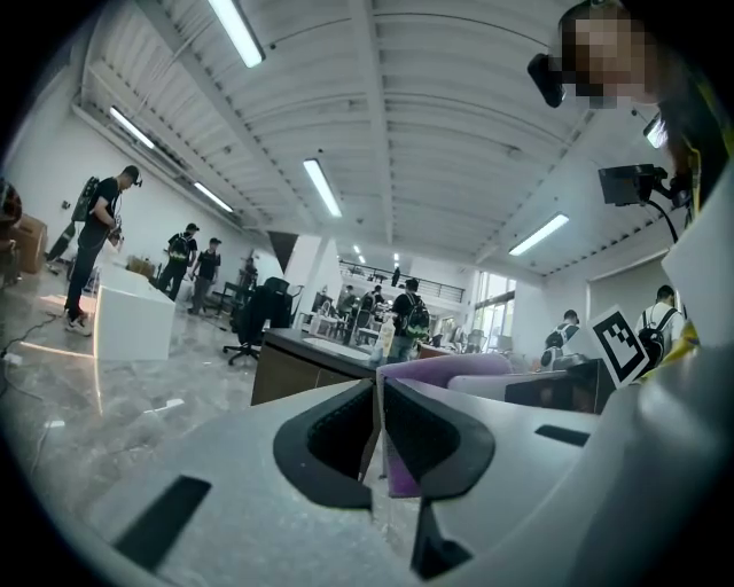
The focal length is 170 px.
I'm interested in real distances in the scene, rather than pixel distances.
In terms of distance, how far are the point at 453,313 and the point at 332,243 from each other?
143.71 inches

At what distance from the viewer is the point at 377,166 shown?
198.1 centimetres

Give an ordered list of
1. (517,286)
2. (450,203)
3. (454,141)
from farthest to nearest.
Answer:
1. (517,286)
2. (450,203)
3. (454,141)

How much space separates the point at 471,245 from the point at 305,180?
3.274 m

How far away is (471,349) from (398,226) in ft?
10.999

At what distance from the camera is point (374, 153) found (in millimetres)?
1767

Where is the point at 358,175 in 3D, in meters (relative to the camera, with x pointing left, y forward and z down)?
(0.217, 2.219, -1.709)

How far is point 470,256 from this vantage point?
3.373 m

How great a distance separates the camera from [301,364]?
2.764ft

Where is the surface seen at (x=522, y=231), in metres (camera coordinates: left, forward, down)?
(-2.301, 2.117, -0.982)

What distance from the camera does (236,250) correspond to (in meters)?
4.030

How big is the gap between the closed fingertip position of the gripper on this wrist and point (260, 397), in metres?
1.121

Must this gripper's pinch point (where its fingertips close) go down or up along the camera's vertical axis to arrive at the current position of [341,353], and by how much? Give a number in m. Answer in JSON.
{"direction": "down", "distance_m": 0.279}

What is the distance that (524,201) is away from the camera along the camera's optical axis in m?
1.644

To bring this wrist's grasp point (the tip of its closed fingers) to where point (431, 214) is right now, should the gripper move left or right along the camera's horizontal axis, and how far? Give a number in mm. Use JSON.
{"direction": "right", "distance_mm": 947}

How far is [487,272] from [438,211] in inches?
73.81

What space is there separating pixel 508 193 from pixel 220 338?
4547mm

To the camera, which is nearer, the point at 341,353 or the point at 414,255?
the point at 341,353

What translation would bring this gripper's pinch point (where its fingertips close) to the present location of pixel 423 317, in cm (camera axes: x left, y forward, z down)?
(-62.1, 200.8, 23.1)

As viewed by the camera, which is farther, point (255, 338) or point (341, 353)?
point (255, 338)

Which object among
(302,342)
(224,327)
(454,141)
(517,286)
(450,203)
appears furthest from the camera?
(517,286)

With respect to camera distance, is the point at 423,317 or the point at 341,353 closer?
the point at 341,353

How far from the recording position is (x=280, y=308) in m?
1.966

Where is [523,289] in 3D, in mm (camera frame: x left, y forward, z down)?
(-3897, 3700, -126)

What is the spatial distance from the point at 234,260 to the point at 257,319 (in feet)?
11.983

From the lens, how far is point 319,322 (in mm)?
1229

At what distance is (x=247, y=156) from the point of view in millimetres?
2007
